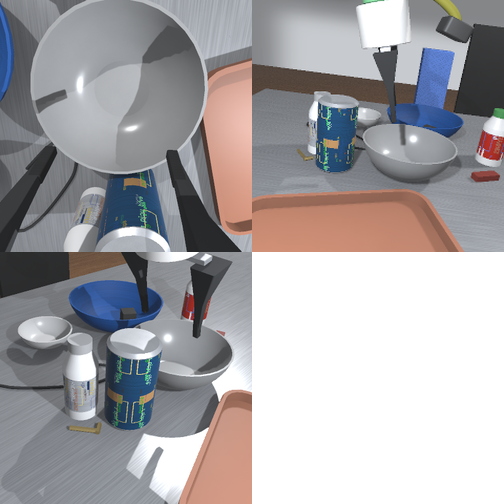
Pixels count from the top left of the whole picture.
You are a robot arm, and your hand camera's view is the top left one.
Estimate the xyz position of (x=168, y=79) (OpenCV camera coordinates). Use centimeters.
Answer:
(4.8, -5.4, 21.4)

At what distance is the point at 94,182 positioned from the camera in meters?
0.276

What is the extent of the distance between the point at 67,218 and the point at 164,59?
27.2 centimetres

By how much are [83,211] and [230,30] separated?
275mm

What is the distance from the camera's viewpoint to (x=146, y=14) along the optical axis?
0.167 meters

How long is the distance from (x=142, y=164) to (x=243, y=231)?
0.684ft

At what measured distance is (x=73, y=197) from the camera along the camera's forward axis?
0.285m

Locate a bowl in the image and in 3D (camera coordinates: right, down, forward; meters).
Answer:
(118, 83), at (-0.008, -0.050, 0.227)

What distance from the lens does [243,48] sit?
0.215 meters

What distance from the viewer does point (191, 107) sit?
0.194 metres

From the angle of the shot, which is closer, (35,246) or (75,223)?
(75,223)

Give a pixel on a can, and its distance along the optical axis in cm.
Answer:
(132,220), 15.6 cm

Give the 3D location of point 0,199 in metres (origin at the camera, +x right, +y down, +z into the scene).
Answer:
(-0.190, 0.112, 0.288)

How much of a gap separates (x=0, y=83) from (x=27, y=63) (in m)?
0.038

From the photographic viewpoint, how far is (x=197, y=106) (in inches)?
7.31

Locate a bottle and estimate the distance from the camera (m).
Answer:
(85, 226), 0.211 m

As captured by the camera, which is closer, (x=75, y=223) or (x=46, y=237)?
(x=75, y=223)

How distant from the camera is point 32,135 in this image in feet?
0.835

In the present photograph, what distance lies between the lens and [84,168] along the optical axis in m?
0.269
